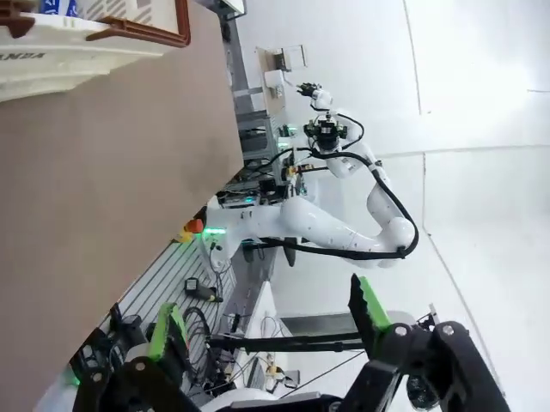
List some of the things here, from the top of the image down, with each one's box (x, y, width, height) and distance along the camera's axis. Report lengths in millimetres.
1. white plastic basket: [0, 13, 173, 88], 185 mm
2. red emergency stop button: [184, 219, 20, 14], 853 mm

